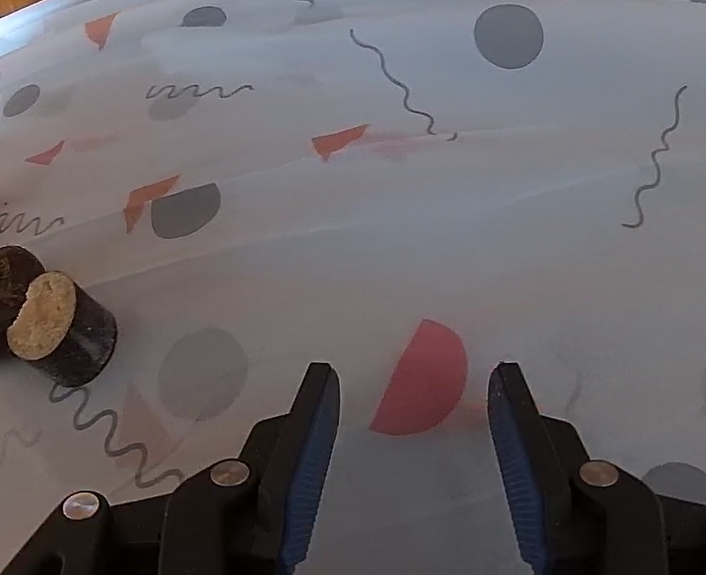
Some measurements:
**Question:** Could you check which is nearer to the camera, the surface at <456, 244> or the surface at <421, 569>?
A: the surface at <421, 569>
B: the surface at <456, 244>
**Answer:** A

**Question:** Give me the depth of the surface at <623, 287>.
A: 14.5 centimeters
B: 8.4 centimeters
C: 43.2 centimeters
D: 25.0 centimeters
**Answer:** A

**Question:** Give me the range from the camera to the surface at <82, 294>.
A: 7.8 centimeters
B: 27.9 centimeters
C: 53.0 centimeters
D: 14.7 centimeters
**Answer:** D

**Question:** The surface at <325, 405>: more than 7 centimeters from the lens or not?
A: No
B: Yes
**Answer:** B

